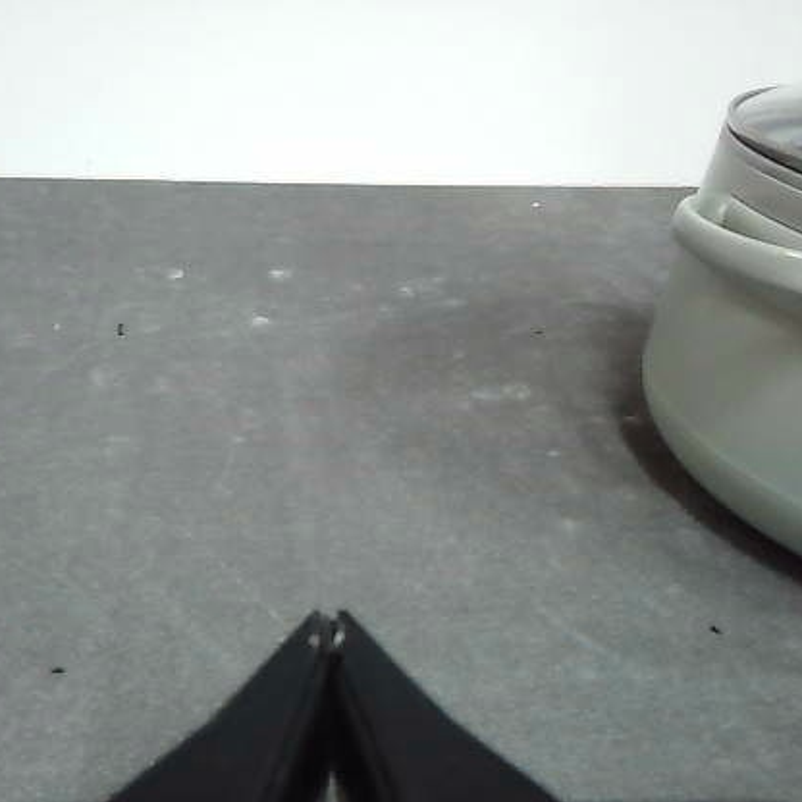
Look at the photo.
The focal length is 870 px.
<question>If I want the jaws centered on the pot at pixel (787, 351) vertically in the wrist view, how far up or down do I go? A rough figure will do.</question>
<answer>Approximately 5 mm up.</answer>
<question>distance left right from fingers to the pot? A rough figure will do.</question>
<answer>151 mm to the right or so.</answer>
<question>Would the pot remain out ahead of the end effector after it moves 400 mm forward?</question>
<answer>No</answer>
